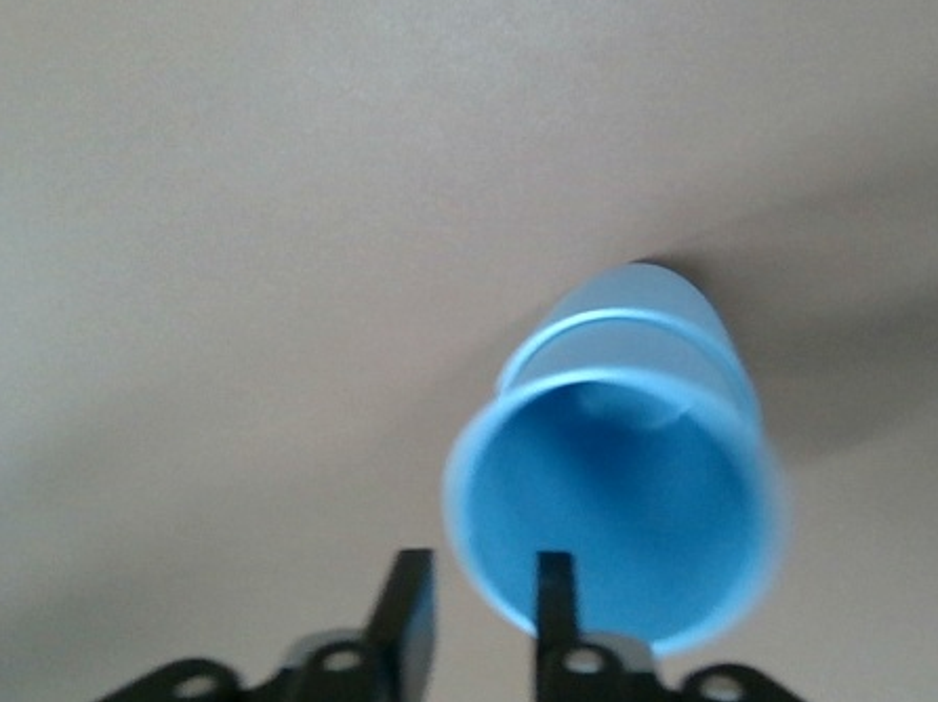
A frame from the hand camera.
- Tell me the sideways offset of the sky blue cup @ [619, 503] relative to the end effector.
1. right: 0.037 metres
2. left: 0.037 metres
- 1
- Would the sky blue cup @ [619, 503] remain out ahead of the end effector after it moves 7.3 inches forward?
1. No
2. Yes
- 1
